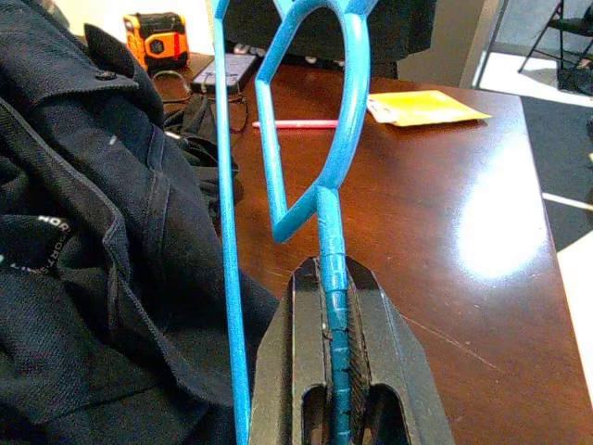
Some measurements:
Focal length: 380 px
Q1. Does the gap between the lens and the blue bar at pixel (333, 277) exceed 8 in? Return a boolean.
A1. false

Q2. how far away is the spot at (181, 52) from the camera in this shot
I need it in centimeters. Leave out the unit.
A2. 62

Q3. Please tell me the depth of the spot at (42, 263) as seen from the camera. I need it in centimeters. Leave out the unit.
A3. 18

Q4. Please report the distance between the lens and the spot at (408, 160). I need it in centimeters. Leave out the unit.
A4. 41

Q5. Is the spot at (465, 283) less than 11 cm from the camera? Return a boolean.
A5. false

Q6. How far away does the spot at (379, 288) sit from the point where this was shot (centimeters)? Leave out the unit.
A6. 9

